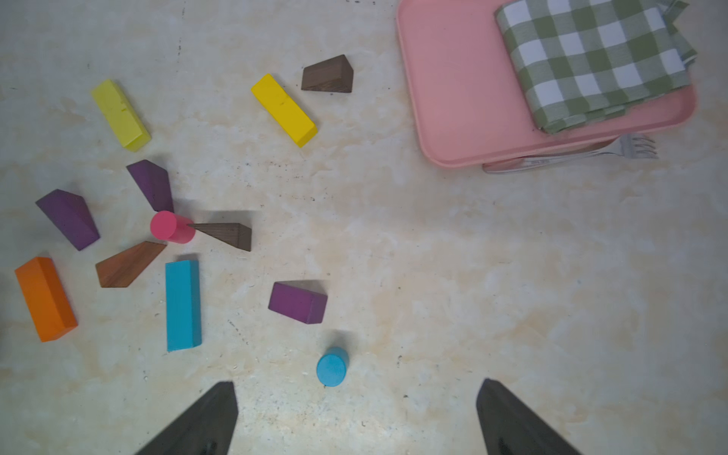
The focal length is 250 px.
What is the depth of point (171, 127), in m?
0.324
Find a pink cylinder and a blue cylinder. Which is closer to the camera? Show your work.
Pink cylinder: at (168, 225), depth ≈ 27.4 cm
Blue cylinder: at (332, 365), depth ≈ 24.6 cm
Depths: 24.6 < 27.4
Closer: blue cylinder
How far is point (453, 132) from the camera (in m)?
0.299
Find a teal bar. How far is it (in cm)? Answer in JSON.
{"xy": [183, 272], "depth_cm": 28.3}
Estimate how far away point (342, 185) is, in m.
0.300
